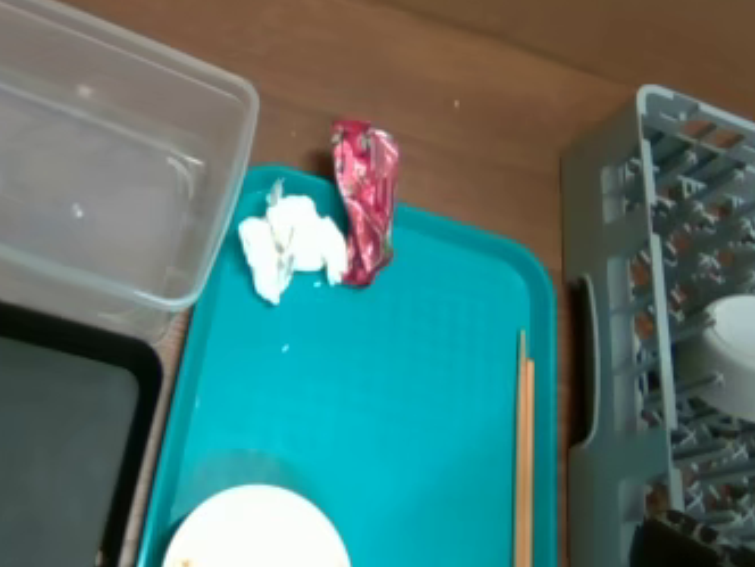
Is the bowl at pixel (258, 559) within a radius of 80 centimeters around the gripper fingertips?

yes

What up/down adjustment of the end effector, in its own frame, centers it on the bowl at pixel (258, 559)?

30.4 centimeters down

